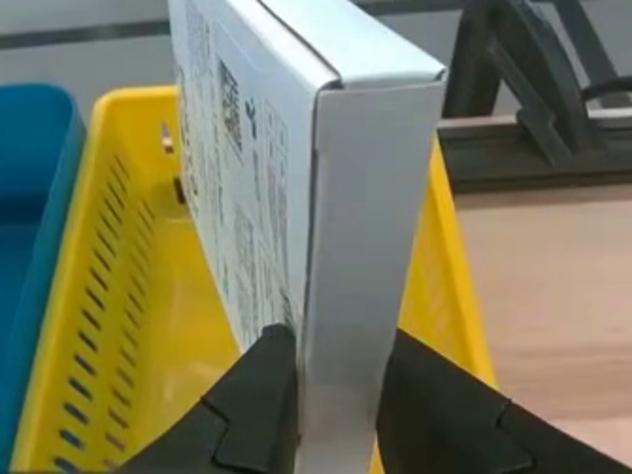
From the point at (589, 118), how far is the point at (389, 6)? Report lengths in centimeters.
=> The distance is about 169.0 centimeters.
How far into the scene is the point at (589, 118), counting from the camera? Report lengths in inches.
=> The camera is 9.3 inches from the point at (589, 118).
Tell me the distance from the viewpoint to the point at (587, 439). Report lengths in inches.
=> Close to 7.6 inches.
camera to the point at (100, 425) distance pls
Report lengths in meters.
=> Estimated at 0.165 meters.
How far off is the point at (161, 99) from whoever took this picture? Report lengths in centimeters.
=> About 20.0 centimeters.
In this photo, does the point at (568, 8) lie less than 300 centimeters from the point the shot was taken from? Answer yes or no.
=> yes
